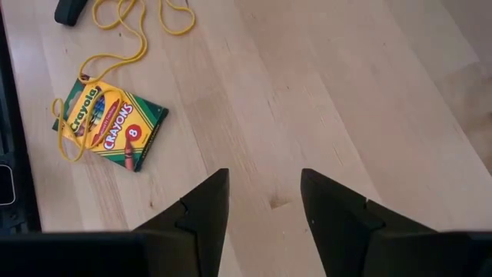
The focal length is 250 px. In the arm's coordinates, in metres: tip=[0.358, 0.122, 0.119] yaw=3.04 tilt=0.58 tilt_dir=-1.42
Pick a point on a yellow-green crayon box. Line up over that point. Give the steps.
Yellow-green crayon box: pixel (124, 146)
Going straight down, the gripper lands at: (278, 184)
Error right in the image ≈ -0.154 m
Error up in the image ≈ 0.038 m
Image right, in the arm's axes = (cos(yaw), sin(yaw)) = (cos(3.04), sin(3.04)) = (-0.995, 0.101)
Image up, in the arm's axes = (-sin(yaw), cos(yaw)) = (-0.101, -0.995)
Move = error right × image right + error up × image up = -0.154 × (-0.995, 0.101) + 0.038 × (-0.101, -0.995) = (0.149, -0.053) m
New position = tip + move = (0.358, 0.122) + (0.149, -0.053) = (0.507, 0.069) m
Length of the move = √(0.149² + (-0.053)²) = 0.158 m
Lined up before the move (within 0.02 m)? 0.158 ≥ 0.02, so no
